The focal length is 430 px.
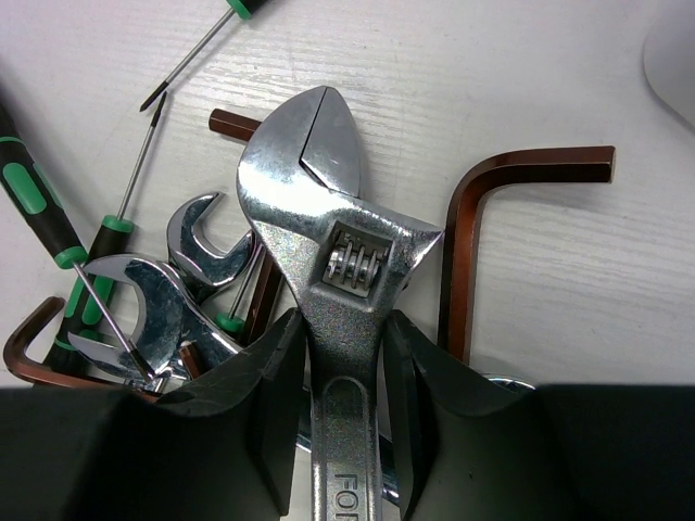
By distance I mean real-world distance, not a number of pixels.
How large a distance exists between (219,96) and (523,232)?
11.5cm

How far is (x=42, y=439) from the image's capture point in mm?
32

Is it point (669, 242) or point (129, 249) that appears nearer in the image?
point (669, 242)

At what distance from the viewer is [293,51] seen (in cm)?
14.7

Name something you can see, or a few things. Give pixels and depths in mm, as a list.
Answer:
- large silver adjustable wrench (319, 205): 128 mm
- white table (457, 66): 140 mm
- dark reddish-brown l-shaped hex key (520, 174): 133 mm
- thin green-and-black screwdrivers (43, 212): 146 mm

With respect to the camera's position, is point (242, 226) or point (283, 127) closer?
point (283, 127)

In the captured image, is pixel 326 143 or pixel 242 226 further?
pixel 242 226

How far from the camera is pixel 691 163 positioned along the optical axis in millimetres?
134

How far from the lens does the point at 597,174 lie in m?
0.12

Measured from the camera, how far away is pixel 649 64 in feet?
0.42

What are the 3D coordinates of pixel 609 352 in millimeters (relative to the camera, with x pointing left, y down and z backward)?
(-89, 31, -142)

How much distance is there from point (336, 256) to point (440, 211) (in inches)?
1.66

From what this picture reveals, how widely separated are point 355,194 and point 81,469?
0.11 m

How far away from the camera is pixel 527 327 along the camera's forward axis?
144 millimetres

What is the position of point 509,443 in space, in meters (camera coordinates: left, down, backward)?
(-0.012, 0.014, -0.031)

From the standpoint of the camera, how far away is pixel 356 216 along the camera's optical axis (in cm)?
12.7

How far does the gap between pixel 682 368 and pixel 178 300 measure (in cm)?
16.8

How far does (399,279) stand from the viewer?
127 mm
